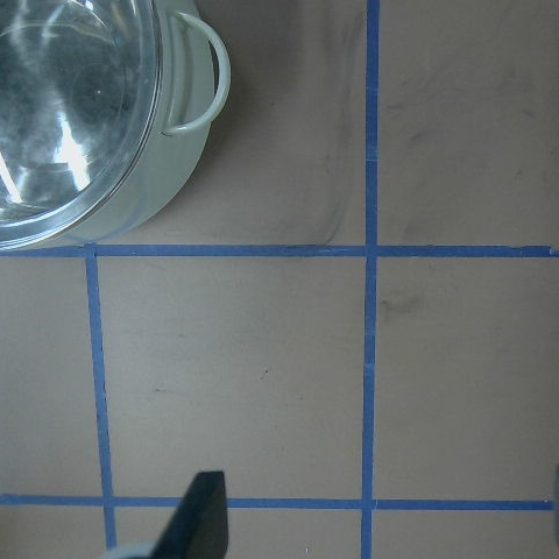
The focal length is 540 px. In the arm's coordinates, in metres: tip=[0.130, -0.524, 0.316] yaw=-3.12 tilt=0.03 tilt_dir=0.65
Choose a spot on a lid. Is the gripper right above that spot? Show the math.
Lid: pixel (65, 78)
Going straight down, the gripper lands at: (369, 306)
Gap right in the picture ≈ -0.215 m
Gap up in the picture ≈ 0.181 m
Picture right, in the arm's axes = (cos(yaw), sin(yaw)) = (cos(-3.12), sin(-3.12)) = (-1.000, -0.022)
Picture up, in the arm's axes = (-sin(yaw), cos(yaw)) = (0.022, -1.000)
Move = gap right × picture right + gap up × picture up = -0.215 × (-1.000, -0.022) + 0.181 × (0.022, -1.000) = (0.219, -0.176) m
New position = tip + move = (0.130, -0.524) + (0.219, -0.176) = (0.349, -0.700) m
Length of the move = √(0.219² + (-0.176)²) = 0.281 m
Lined up (within 0.02 m)? 0.281 ≥ 0.02, so no
